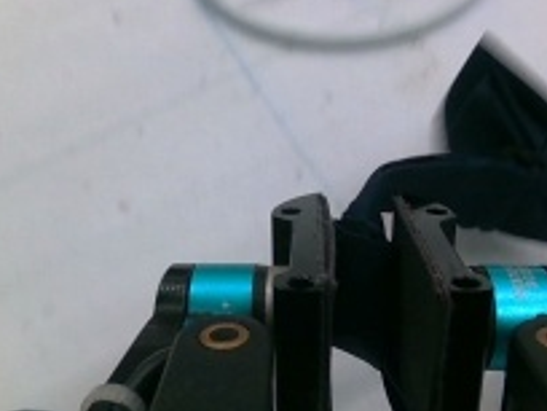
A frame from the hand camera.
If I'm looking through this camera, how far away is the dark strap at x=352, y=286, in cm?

Roughly 10.1 centimetres

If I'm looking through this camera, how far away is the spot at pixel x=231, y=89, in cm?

Roughly 21.9 centimetres

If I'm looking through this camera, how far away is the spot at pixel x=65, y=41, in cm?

Roughly 24.1 centimetres

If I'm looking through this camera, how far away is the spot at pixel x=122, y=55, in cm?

Roughly 23.4 centimetres

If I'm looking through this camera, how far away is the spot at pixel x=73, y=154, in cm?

Roughly 21.2 centimetres

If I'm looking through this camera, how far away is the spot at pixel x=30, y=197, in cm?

Roughly 20.5 centimetres

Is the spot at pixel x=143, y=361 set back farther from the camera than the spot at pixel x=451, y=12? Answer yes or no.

No

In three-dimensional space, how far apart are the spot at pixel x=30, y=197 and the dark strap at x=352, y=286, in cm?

Roughly 14.3 centimetres

